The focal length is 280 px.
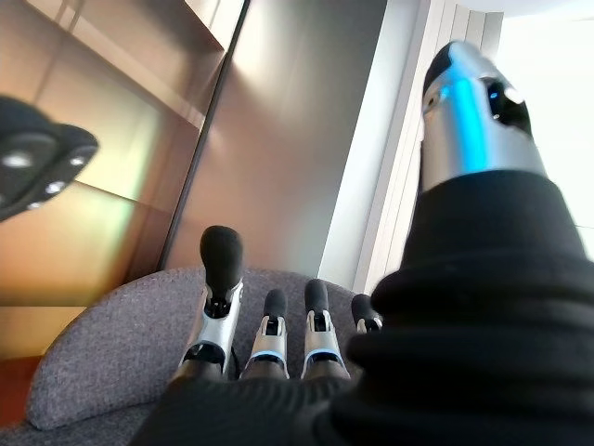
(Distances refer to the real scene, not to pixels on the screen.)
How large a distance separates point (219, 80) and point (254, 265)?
817 millimetres

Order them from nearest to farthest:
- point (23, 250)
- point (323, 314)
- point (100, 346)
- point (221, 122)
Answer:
point (323, 314) → point (100, 346) → point (23, 250) → point (221, 122)

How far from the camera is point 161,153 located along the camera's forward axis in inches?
43.59

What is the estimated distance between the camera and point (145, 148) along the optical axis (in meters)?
1.058

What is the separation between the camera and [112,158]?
98.0cm

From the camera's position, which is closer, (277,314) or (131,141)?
(277,314)

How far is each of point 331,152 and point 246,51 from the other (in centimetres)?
61.2

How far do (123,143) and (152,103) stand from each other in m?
0.184

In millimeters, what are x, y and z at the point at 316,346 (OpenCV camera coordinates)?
(9, 43, 104)

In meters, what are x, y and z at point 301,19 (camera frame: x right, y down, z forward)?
(0.039, -0.787, 1.077)

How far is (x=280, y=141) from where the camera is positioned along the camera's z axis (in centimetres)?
104.4

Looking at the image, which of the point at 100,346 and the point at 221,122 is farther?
the point at 221,122

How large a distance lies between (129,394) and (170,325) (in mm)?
146

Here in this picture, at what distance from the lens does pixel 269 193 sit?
103.5 centimetres

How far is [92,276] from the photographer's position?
0.993m

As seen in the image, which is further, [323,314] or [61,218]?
[61,218]

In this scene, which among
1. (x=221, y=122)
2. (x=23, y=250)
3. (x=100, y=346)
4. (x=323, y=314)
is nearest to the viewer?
(x=323, y=314)

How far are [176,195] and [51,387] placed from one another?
2.737 feet

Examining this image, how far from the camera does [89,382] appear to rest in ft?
1.724

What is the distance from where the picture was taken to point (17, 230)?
807mm

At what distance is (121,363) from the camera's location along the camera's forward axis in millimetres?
572

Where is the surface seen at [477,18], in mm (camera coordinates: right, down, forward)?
(911, -1023, 1382)

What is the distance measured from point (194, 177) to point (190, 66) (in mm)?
433
